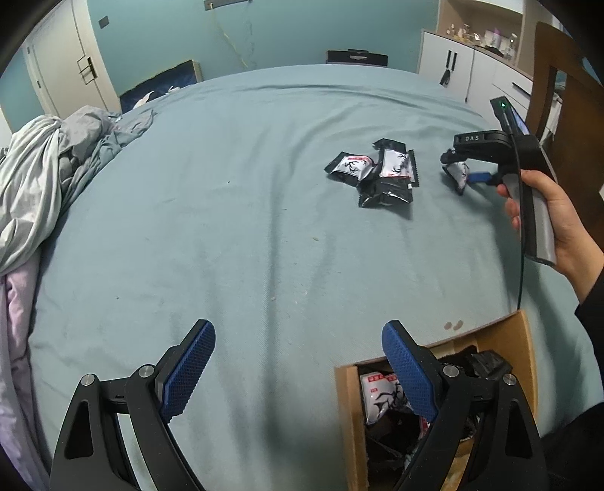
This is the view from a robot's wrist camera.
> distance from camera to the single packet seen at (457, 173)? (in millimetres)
278
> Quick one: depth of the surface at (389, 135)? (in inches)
14.2
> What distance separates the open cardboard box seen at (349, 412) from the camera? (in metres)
0.118
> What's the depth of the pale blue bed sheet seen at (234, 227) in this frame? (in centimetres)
27.1
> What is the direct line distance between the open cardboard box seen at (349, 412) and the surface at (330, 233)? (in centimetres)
18.7
